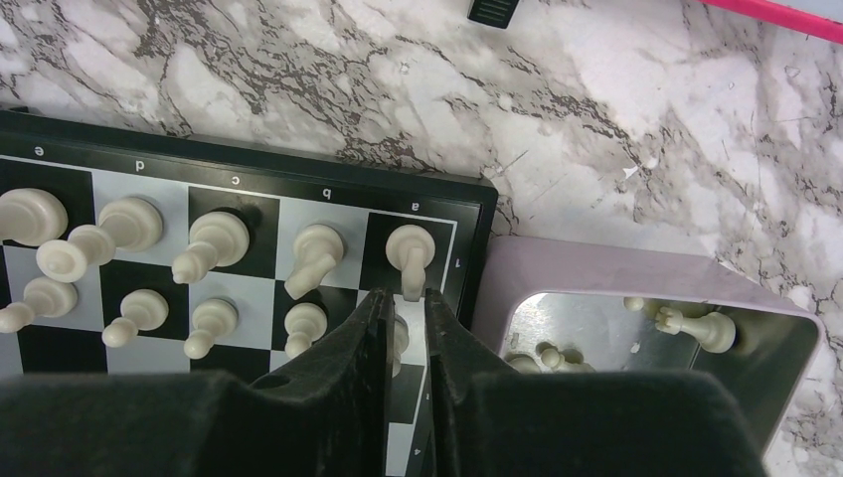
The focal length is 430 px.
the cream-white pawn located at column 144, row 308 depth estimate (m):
0.156
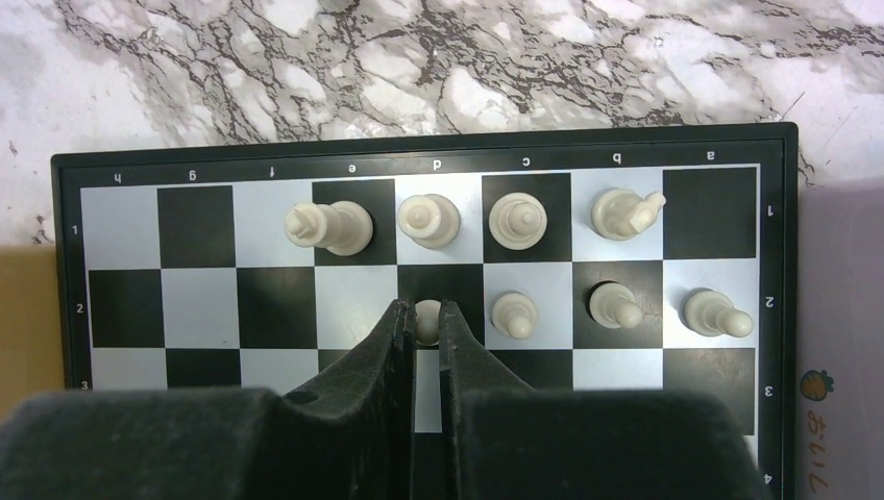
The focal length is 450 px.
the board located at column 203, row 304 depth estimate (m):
0.175
